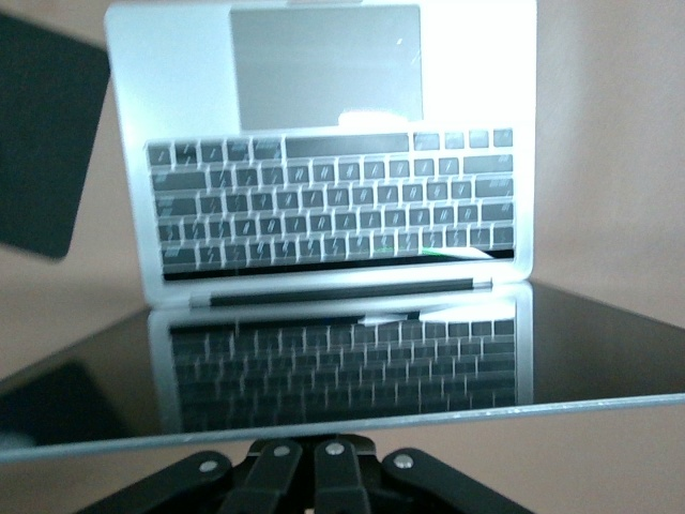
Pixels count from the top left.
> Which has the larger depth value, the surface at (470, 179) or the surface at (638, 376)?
The surface at (470, 179).
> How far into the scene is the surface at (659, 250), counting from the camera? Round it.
33 centimeters.
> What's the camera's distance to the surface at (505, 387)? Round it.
16 centimeters.
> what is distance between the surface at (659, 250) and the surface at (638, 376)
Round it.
23 centimeters.
